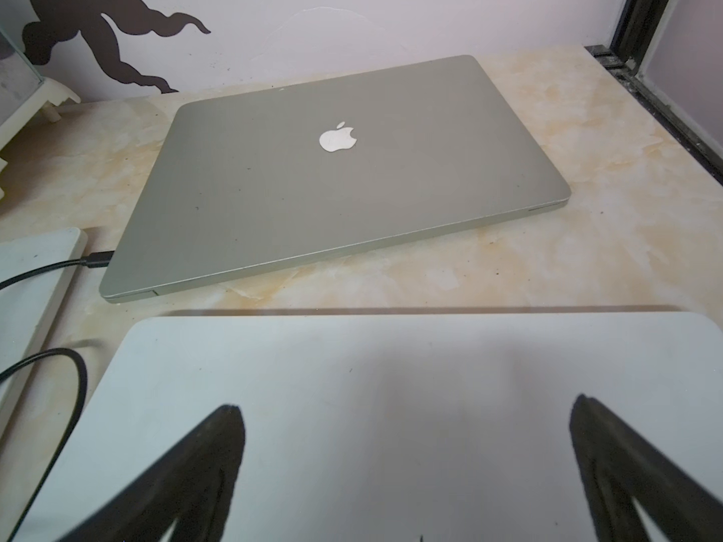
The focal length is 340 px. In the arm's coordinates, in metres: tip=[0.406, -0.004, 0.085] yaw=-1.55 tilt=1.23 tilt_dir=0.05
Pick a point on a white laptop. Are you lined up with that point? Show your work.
White laptop: at (347, 181)
Spot straight below the gripper: (419, 474)
Offset right in the image ≈ -0.050 m
Offset up in the image ≈ 0.170 m
Image right, in the arm's axes = (cos(yaw), sin(yaw)) = (cos(-1.55), sin(-1.55)) = (0.021, -1.000)
Image up, in the arm's axes = (-sin(yaw), cos(yaw)) = (1.000, 0.021)
Move = offset right * image right + offset up * image up = -0.050 * (0.021, -1.000) + 0.170 * (1.000, 0.021) = (0.169, 0.054) m
Goal = tip + move = (0.406, -0.004) + (0.169, 0.054) = (0.575, 0.050) m
Length of the move = sqrt(0.169^2 + 0.054^2) = 0.177 m
Lined up (within 0.02 m)? 0.177 >= 0.02, so no
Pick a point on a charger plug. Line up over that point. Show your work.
Charger plug: at (98, 258)
Spot straight below the gripper: (419, 474)
Offset right in the image ≈ -0.214 m
Offset up in the image ≈ 0.113 m
Image right, in the arm's axes = (cos(yaw), sin(yaw)) = (cos(-1.55), sin(-1.55)) = (0.021, -1.000)
Image up, in the arm's axes = (-sin(yaw), cos(yaw)) = (1.000, 0.021)
Move = offset right * image right + offset up * image up = -0.214 * (0.021, -1.000) + 0.113 * (1.000, 0.021) = (0.109, 0.216) m
Goal = tip + move = (0.406, -0.004) + (0.109, 0.216) = (0.515, 0.212) m
Length of the move = sqrt(0.109^2 + 0.216^2) = 0.242 m
Lined up before moving (within 0.02 m)? 0.242 >= 0.02, so no
